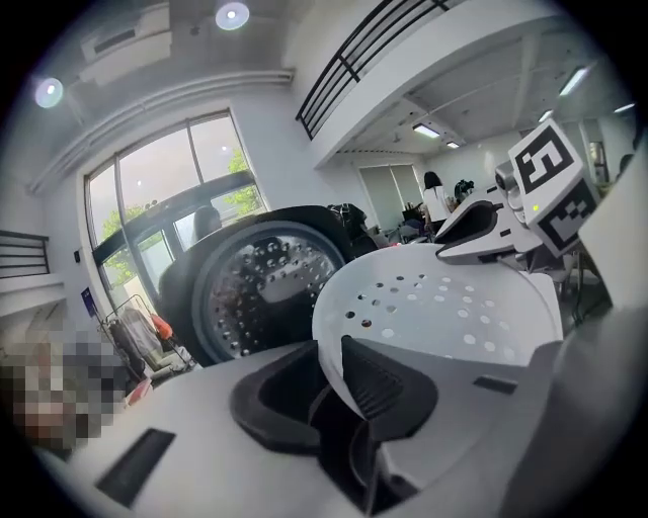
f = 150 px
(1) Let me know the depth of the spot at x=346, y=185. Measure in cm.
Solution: 320.1
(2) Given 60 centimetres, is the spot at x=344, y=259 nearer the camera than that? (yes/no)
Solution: Yes
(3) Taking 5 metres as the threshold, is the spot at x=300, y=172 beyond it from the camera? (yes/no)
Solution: No
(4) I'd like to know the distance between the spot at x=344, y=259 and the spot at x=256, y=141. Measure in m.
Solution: 3.328
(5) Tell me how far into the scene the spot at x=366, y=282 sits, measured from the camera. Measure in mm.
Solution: 203
